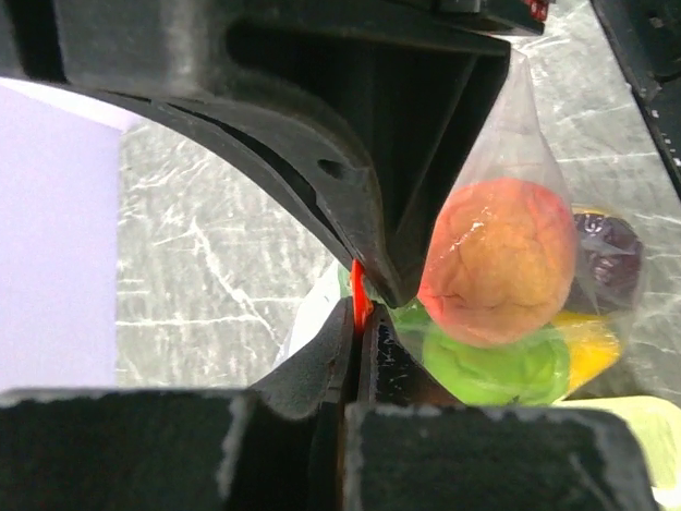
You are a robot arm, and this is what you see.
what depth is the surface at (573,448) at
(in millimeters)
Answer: 30 millimeters
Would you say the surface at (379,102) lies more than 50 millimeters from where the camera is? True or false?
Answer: true
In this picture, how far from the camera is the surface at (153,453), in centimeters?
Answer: 3.3 centimeters
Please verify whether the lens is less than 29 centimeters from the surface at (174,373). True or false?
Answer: false
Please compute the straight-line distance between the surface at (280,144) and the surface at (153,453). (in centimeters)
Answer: 5.6 centimeters
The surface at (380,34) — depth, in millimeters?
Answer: 66 millimeters
